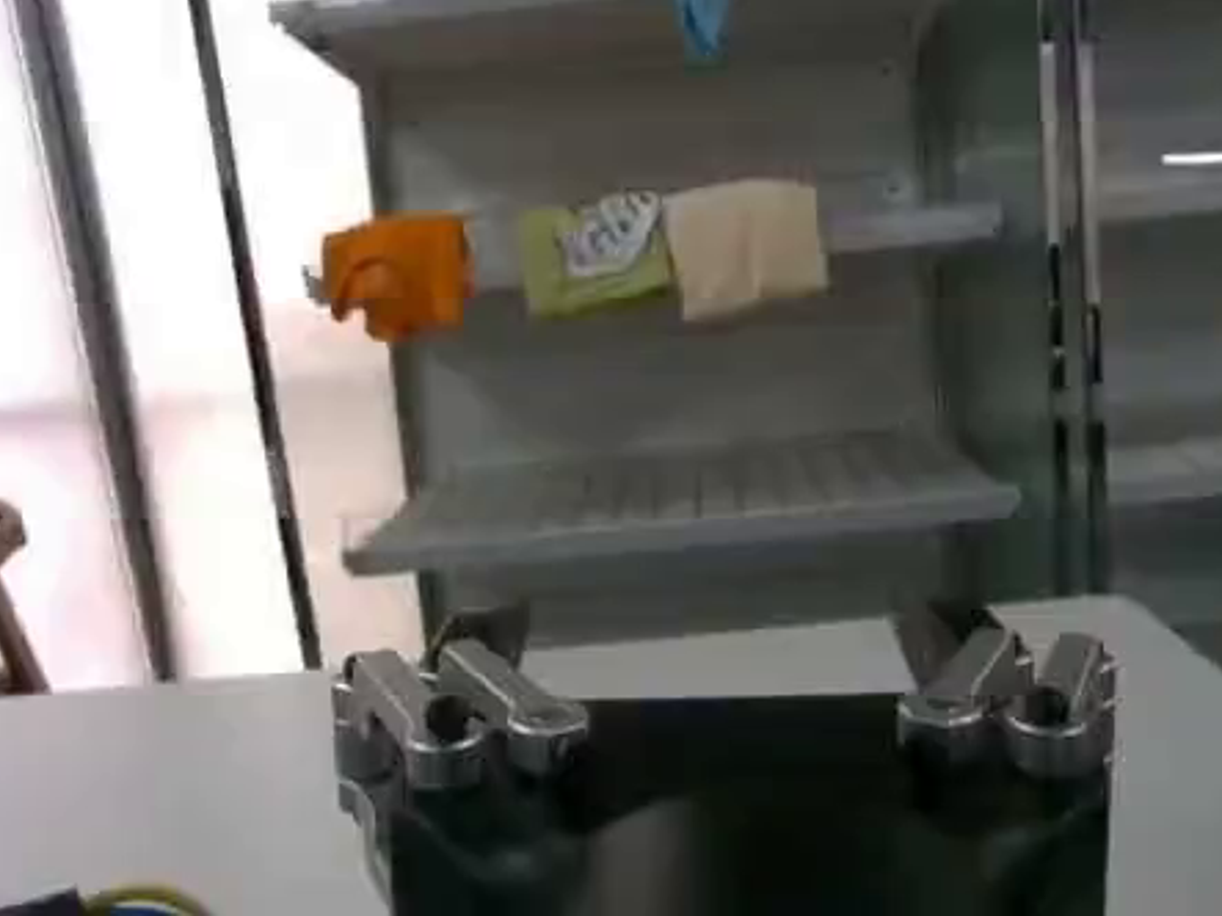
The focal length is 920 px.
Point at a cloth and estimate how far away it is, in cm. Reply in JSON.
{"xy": [743, 227], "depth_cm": 115.7}
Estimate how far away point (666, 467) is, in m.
1.487
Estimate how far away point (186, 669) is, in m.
1.935
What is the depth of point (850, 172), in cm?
153.1
